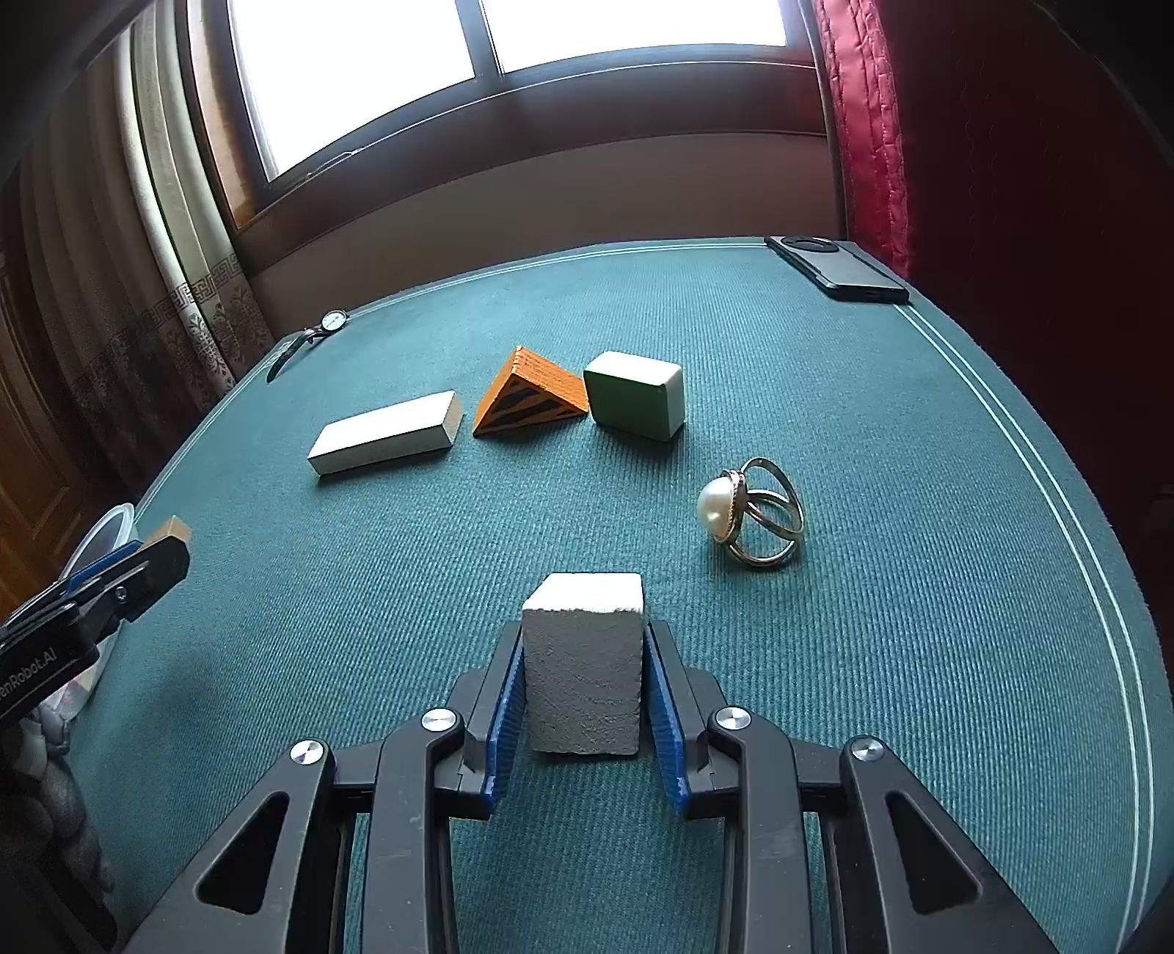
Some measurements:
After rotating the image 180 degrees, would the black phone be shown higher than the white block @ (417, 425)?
No.

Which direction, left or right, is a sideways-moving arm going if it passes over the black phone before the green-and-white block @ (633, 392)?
Left.

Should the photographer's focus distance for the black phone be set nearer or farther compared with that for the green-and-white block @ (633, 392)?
Farther.

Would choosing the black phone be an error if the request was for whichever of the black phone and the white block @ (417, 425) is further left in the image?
Yes.

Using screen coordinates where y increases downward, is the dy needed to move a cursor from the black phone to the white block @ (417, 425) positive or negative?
Positive.

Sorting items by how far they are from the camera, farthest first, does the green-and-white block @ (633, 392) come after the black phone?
Yes.

